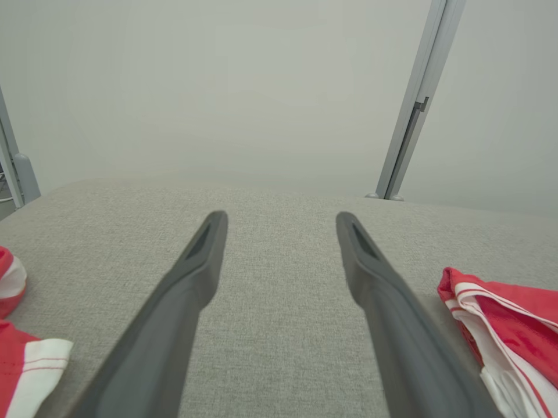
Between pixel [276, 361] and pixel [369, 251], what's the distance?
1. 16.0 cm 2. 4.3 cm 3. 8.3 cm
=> 1
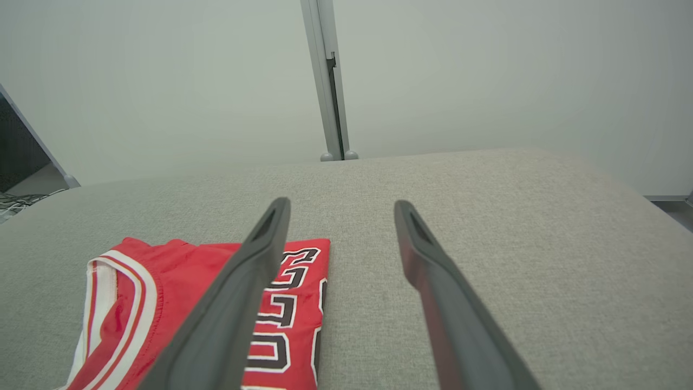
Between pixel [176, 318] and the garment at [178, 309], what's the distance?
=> 0.8 cm
